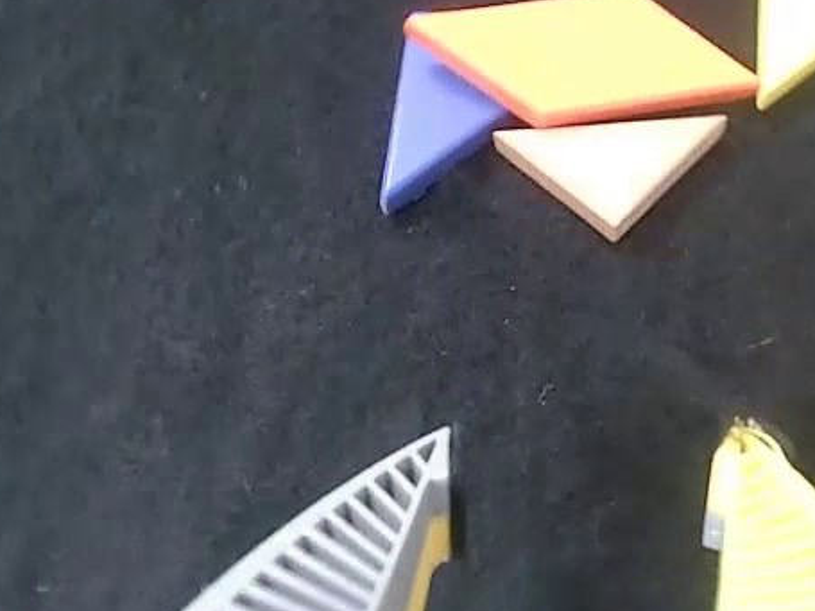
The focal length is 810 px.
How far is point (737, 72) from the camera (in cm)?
17.0
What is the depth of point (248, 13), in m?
0.199
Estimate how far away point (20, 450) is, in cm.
17.1
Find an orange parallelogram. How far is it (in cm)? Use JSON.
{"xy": [581, 54], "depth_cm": 16.8}
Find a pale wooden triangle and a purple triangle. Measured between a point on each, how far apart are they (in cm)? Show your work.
Pale wooden triangle: pixel (611, 165), depth ≈ 16.6 cm
Purple triangle: pixel (434, 131), depth ≈ 17.3 cm
Offset across the image ≈ 3.8 cm
Depth offset = 17.3 - 16.6 = 0.7 cm
Distance = sqrt(offset across the image^2 + depth offset^2) = sqrt(3.8^2 + 0.7^2) = 3.9 cm
